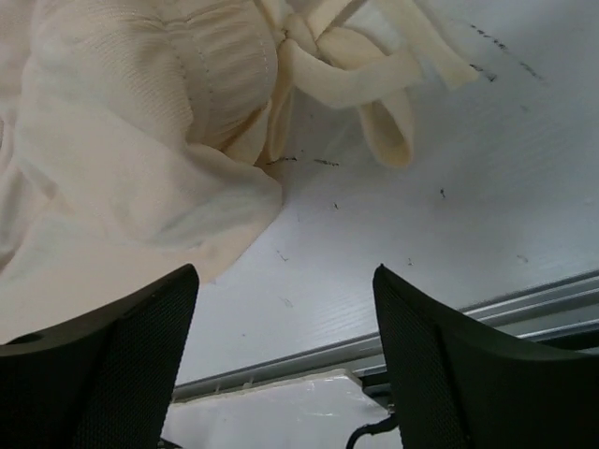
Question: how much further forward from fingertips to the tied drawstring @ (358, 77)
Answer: 3.3 cm

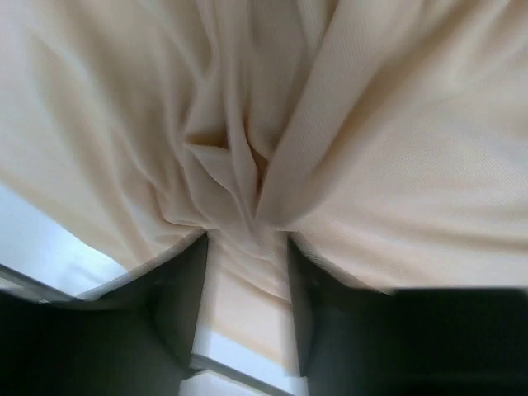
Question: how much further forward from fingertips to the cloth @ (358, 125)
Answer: 2.9 cm

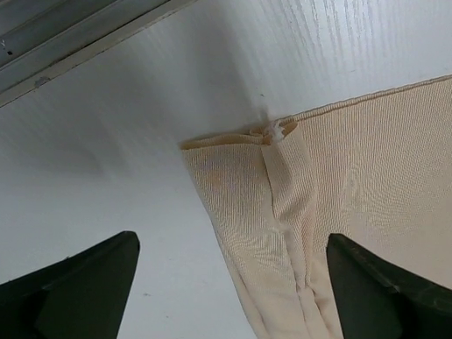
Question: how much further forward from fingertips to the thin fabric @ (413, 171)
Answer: 6.0 cm

